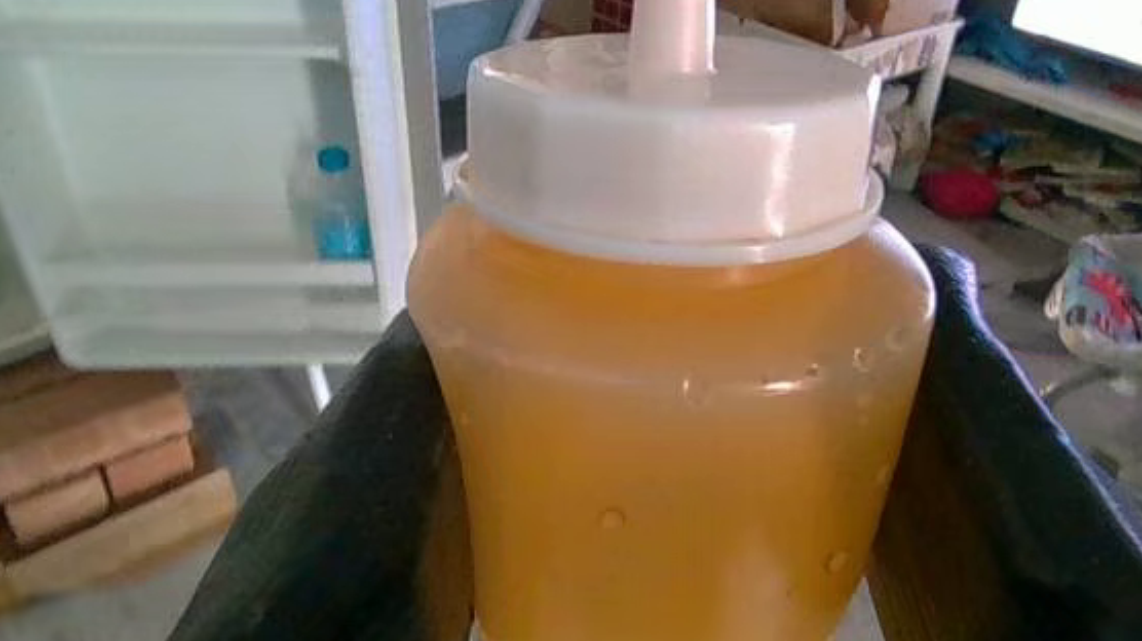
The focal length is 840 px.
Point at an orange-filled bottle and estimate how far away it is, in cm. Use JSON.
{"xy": [672, 311], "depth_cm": 6.3}
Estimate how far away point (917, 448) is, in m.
0.073
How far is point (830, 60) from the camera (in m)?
0.072
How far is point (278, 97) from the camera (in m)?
0.786
